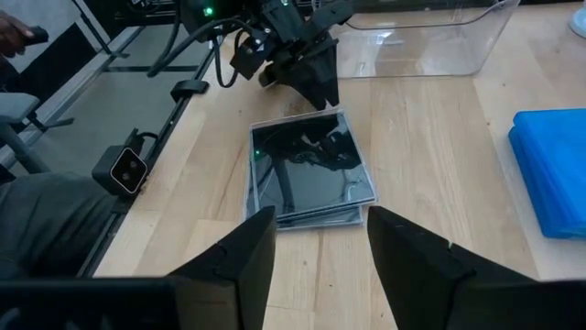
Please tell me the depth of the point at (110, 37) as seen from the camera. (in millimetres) 2432 mm
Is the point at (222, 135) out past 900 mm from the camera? no
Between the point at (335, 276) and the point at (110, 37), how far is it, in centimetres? 291.8 cm
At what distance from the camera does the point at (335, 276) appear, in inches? 10.6 in
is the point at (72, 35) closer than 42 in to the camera no
